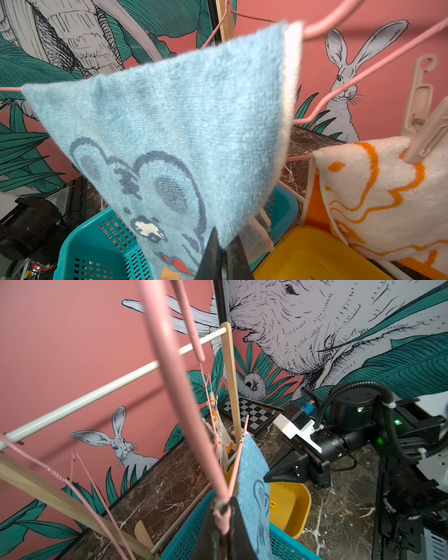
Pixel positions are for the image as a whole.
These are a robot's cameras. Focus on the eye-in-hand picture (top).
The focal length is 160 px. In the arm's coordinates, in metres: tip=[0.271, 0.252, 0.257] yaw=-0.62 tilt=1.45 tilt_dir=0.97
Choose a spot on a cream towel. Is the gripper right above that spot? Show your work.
Cream towel: pixel (378, 188)
Spot straight below the gripper: (223, 233)
Error right in the image ~ 0.146 m
Error up in the image ~ 0.054 m
Image right, in the arm's axes = (cos(yaw), sin(yaw)) = (cos(-0.62), sin(-0.62)) = (0.814, -0.581)
Image up, in the arm's axes = (-sin(yaw), cos(yaw)) = (0.581, 0.814)
Move = error right * image right + error up * image up = 0.146 * (0.814, -0.581) + 0.054 * (0.581, 0.814) = (0.150, -0.041) m
Target = tip + move = (0.271, 0.252) + (0.150, -0.041) = (0.421, 0.211) m
Distance to move = sqrt(0.150**2 + (-0.041)**2) = 0.156 m
Lined up (within 0.02 m)? 0.156 >= 0.02, so no
